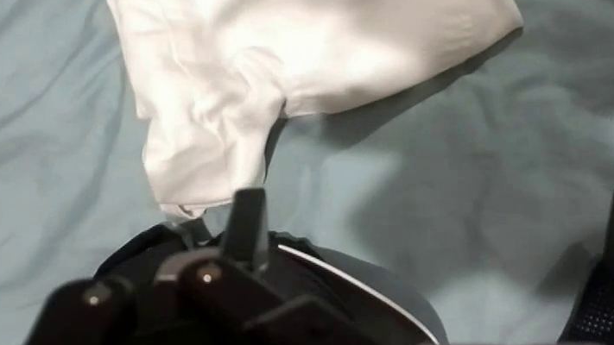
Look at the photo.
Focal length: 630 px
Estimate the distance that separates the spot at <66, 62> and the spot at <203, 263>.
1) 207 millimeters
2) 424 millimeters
2
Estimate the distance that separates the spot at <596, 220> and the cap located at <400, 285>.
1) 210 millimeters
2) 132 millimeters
2
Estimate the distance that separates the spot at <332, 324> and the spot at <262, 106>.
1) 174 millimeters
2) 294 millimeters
2
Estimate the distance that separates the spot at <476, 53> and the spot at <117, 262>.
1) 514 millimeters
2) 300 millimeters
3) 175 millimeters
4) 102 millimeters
2
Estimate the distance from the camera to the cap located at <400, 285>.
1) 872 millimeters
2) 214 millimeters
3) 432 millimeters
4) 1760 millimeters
3
